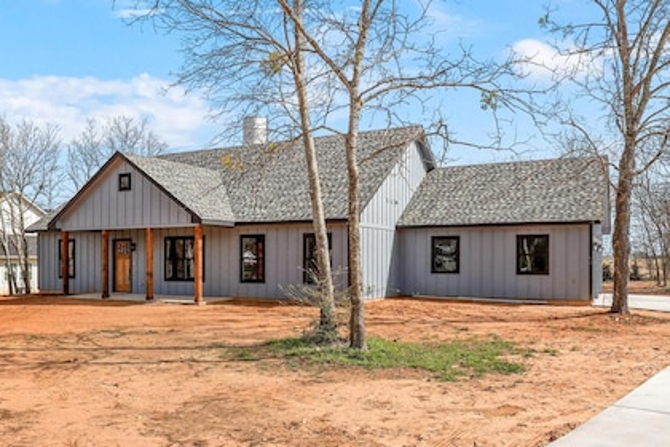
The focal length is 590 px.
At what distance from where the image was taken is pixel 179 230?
2096 cm

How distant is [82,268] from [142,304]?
5.80 m

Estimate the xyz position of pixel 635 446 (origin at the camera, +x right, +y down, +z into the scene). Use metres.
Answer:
(2.45, 1.82, 4.71)

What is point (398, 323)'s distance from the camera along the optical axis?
13.6 metres

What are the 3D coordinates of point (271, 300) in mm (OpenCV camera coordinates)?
(-2027, 2511, 19199)

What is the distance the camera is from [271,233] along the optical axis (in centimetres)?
1962

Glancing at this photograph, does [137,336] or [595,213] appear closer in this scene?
[137,336]

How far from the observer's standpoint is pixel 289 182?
21.1 metres

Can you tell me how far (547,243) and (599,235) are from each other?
2.67 metres

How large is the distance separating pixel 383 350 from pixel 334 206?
31.6 ft

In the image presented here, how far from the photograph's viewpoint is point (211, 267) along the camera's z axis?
2066cm

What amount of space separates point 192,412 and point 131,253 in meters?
16.8

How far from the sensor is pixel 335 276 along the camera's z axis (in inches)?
722

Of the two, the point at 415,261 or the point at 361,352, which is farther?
the point at 415,261

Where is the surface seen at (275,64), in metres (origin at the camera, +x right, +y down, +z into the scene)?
(-0.99, -2.65, 9.93)

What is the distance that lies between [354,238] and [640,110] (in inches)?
342

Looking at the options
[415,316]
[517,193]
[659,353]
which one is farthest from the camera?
[517,193]

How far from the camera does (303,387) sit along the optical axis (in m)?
7.49

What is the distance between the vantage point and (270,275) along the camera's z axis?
19.6 m

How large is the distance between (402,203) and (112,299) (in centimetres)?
1051

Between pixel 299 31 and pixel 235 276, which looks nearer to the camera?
pixel 299 31

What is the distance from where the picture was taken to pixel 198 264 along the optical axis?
18.5m

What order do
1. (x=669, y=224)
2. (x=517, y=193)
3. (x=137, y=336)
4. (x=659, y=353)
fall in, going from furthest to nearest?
(x=669, y=224) → (x=517, y=193) → (x=137, y=336) → (x=659, y=353)
